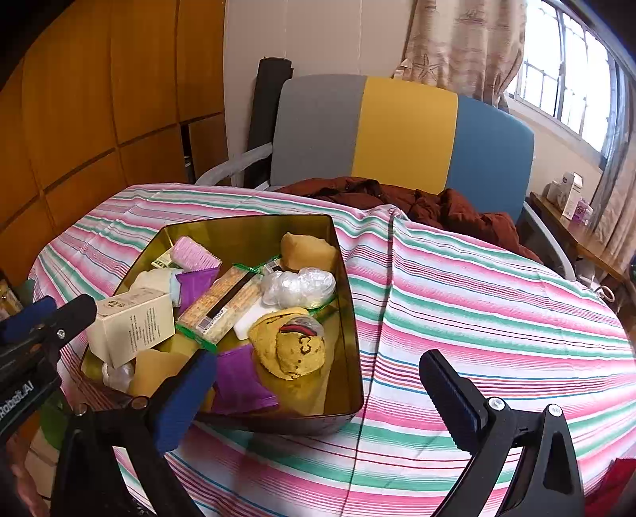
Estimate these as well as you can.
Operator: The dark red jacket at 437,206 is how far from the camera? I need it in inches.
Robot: 27.4
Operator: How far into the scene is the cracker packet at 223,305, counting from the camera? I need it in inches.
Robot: 9.0
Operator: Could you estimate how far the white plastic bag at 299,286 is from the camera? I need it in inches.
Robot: 9.3
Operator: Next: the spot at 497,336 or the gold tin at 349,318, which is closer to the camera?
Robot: gold tin at 349,318
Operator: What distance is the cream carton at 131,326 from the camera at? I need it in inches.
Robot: 6.8
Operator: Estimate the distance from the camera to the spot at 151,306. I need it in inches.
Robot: 7.9
